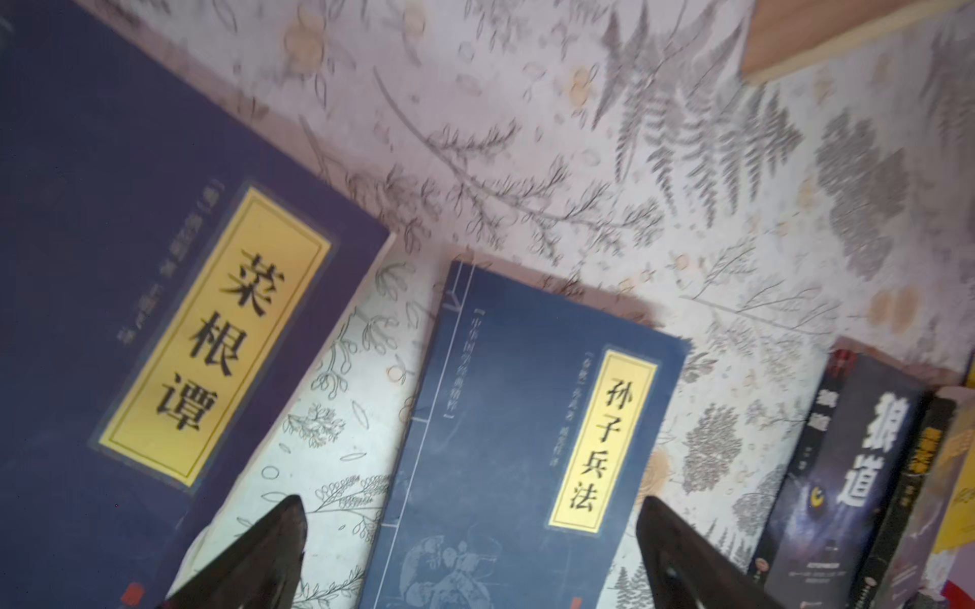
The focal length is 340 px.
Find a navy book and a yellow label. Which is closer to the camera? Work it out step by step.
Navy book: pixel (546, 383), depth ≈ 16.9 cm
Yellow label: pixel (184, 396), depth ≈ 11.3 cm
Depths: 11.3 < 16.9
Closer to the camera: yellow label
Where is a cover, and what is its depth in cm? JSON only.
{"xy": [827, 510], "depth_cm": 27.2}
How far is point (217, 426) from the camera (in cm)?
11.6
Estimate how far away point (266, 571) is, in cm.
7.6
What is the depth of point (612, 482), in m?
0.188
